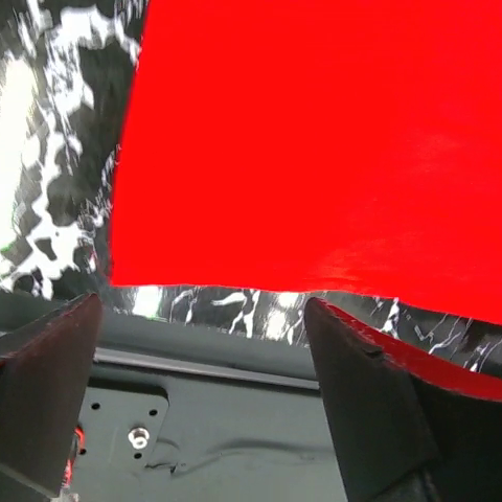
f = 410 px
Input: After going 280 mm forward, am I still short of the red cloth near <346, 145>? (Y/N)
Output: N.
Input: How far is the red cloth near <346, 145> laterally from where the fingertips are?
Output: Best guess: 87 mm right.
